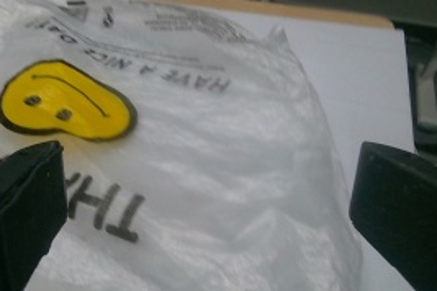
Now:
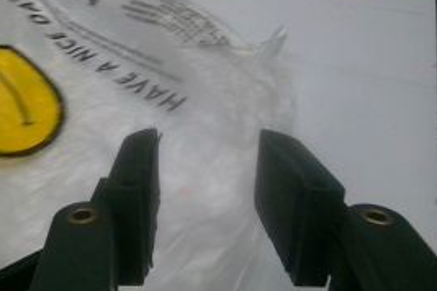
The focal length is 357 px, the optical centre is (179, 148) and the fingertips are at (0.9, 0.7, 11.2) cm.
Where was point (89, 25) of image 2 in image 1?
[111, 42]
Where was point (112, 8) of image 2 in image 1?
[131, 26]
